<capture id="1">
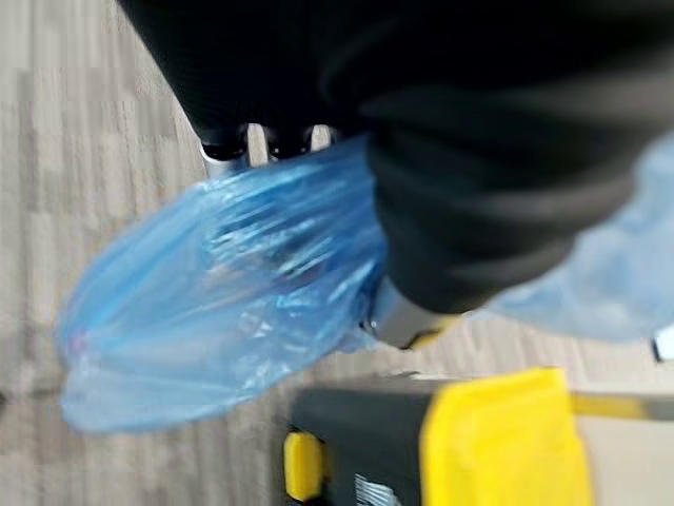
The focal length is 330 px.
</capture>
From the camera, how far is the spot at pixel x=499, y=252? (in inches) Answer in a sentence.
The distance between the camera and the spot at pixel x=499, y=252 comes out to 2.5 in.
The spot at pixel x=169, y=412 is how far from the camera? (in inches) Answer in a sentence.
From the look of it, the spot at pixel x=169, y=412 is 4.4 in from the camera.
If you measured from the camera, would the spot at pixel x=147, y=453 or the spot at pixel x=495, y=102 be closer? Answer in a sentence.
Measured from the camera, the closer of the spot at pixel x=147, y=453 and the spot at pixel x=495, y=102 is the spot at pixel x=495, y=102.
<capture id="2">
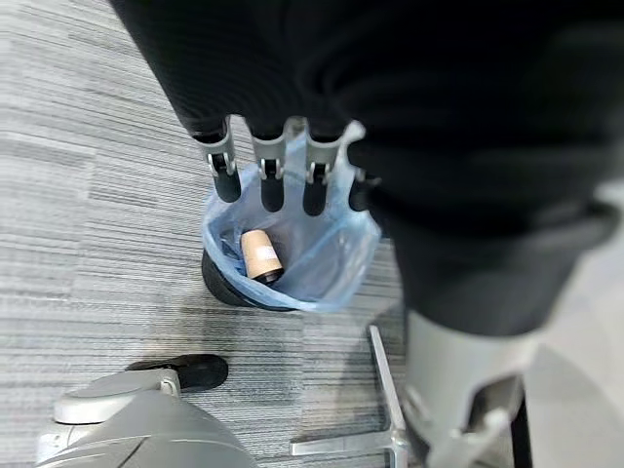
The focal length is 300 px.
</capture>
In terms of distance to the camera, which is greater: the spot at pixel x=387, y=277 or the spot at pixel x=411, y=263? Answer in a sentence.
Given the spot at pixel x=387, y=277 and the spot at pixel x=411, y=263, the farther one from the lens is the spot at pixel x=387, y=277.
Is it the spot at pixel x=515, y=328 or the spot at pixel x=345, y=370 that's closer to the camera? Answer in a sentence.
Comparing the spot at pixel x=515, y=328 with the spot at pixel x=345, y=370, the nearer to the camera is the spot at pixel x=515, y=328.
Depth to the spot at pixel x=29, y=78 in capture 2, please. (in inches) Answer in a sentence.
The camera sees the spot at pixel x=29, y=78 in capture 2 at a depth of 20.7 in.
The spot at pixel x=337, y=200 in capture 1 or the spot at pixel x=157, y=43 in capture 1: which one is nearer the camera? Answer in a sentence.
In the comparison between the spot at pixel x=337, y=200 in capture 1 and the spot at pixel x=157, y=43 in capture 1, the closer to the camera is the spot at pixel x=157, y=43 in capture 1.
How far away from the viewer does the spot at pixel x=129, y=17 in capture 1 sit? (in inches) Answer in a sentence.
The depth of the spot at pixel x=129, y=17 in capture 1 is 2.3 in.
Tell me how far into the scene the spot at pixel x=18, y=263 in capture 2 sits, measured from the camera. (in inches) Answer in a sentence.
In camera coordinates, the spot at pixel x=18, y=263 in capture 2 has a depth of 18.9 in.
